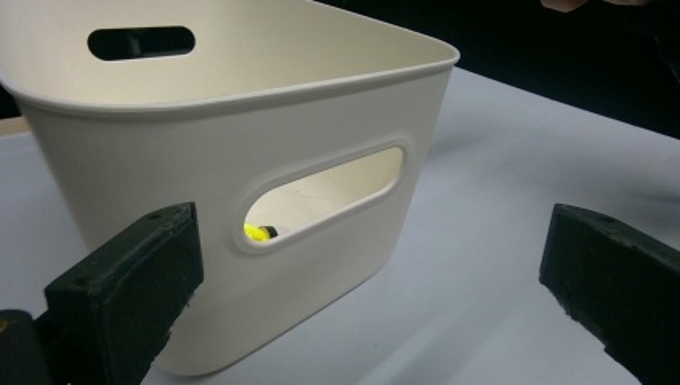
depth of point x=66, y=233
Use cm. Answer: 25.0 centimeters
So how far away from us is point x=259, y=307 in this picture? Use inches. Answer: 6.6 inches
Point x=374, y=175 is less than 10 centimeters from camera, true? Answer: no
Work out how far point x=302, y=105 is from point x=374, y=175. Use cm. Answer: 14.2 centimeters
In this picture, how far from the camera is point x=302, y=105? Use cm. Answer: 11.7 centimeters
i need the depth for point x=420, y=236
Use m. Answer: 0.283 meters
